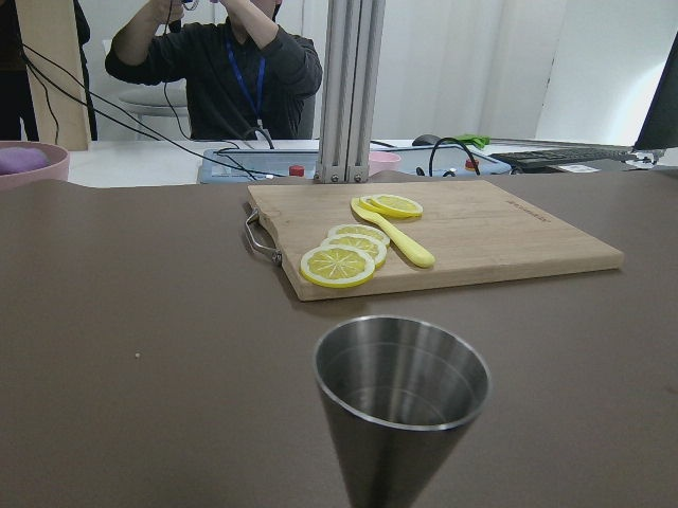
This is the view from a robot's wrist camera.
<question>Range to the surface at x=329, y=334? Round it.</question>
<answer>6 inches</answer>
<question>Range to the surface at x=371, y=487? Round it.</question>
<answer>5 inches</answer>
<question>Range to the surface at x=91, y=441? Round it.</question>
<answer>10 inches</answer>
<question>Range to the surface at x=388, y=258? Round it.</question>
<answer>17 inches</answer>
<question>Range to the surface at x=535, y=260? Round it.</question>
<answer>18 inches</answer>
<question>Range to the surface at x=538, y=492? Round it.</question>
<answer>9 inches</answer>
